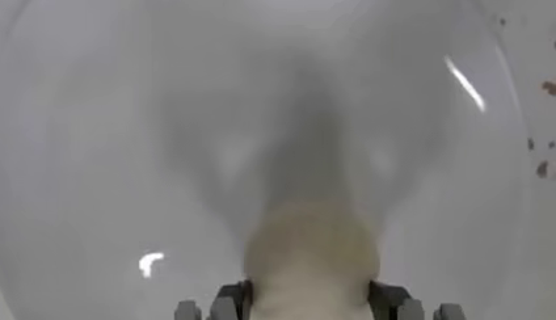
<question>Need depth of the surface at (480, 105) from the camera. I need it in mm. Just the number.</question>
<answer>275</answer>
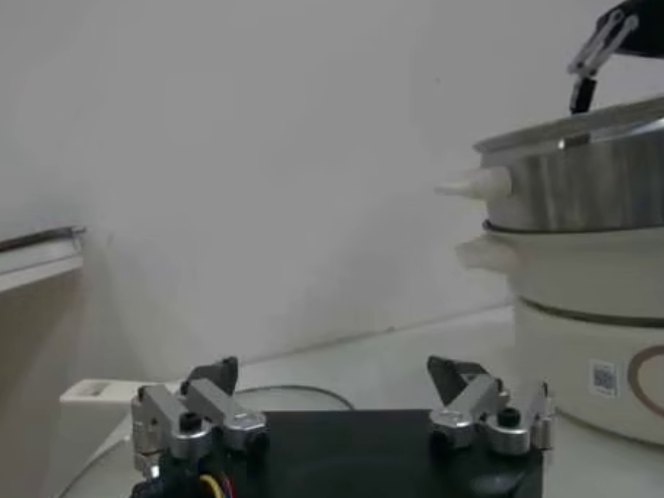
<question>Need depth of the surface at (388, 104) from the camera. I need it in mm. Just the number.</question>
<answer>654</answer>
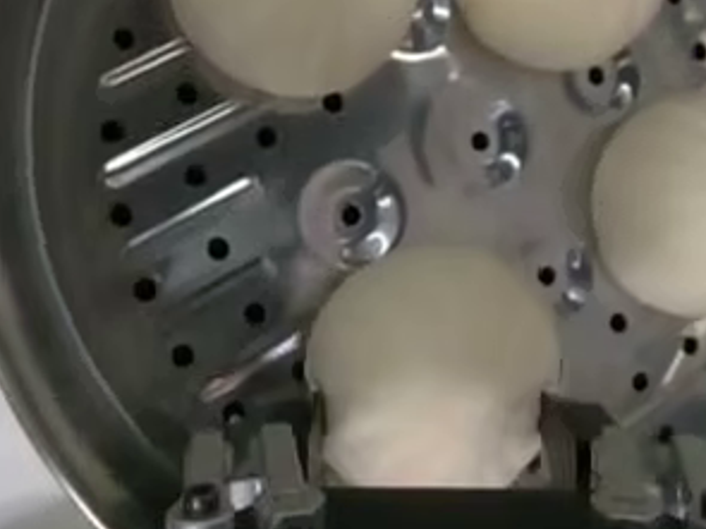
<question>Need depth of the surface at (238, 116) from the camera. I need it in mm. Just the number.</question>
<answer>246</answer>
